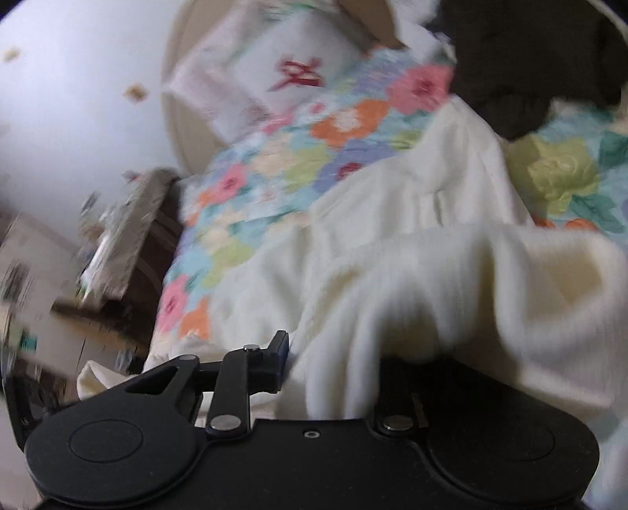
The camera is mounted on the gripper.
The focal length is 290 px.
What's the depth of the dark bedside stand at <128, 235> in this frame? Estimated at 112.5 cm.
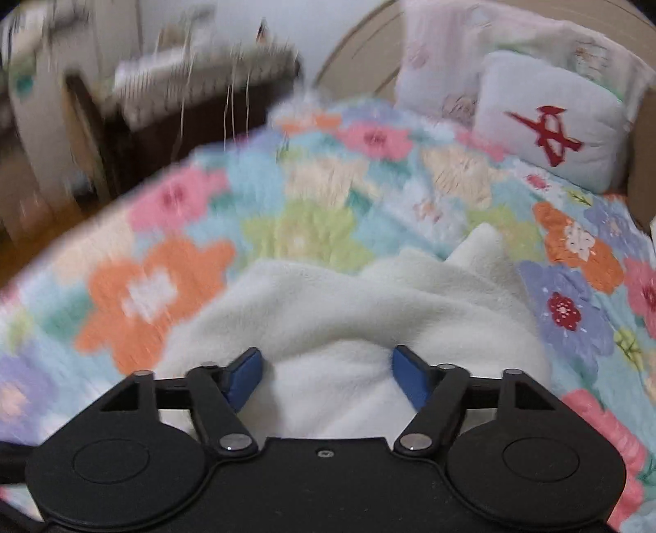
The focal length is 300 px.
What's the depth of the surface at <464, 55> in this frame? Estimated at 49.6 cm.
